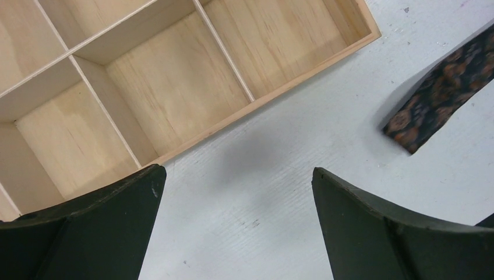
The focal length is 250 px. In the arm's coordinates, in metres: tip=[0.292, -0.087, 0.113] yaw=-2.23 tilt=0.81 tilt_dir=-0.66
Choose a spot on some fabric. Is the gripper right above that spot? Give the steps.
Fabric: pixel (462, 74)
Going straight down, the gripper lands at: (241, 152)
Gap right in the picture ≈ 0.215 m
Gap up in the picture ≈ 0.078 m
Picture right, in the arm's axes = (cos(yaw), sin(yaw)) = (cos(-2.23), sin(-2.23)) = (-0.612, -0.790)
Picture up, in the arm's axes = (-sin(yaw), cos(yaw)) = (0.790, -0.612)
Move = gap right × picture right + gap up × picture up = 0.215 × (-0.612, -0.790) + 0.078 × (0.790, -0.612) = (-0.070, -0.218) m
New position = tip + move = (0.292, -0.087) + (-0.070, -0.218) = (0.222, -0.305) m
Distance to move = √((-0.070)² + (-0.218)²) = 0.229 m
Lined up (within 0.02 m)? 0.229 ≥ 0.02, so no
